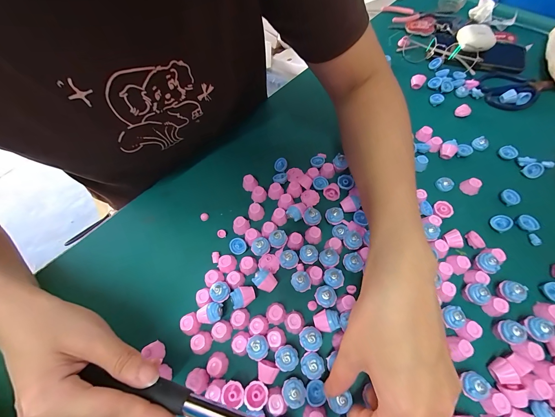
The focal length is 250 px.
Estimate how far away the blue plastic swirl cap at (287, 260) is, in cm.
26.8
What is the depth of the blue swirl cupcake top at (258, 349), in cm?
22.7
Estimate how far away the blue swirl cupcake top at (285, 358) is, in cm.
22.3
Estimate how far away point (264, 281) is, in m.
0.254
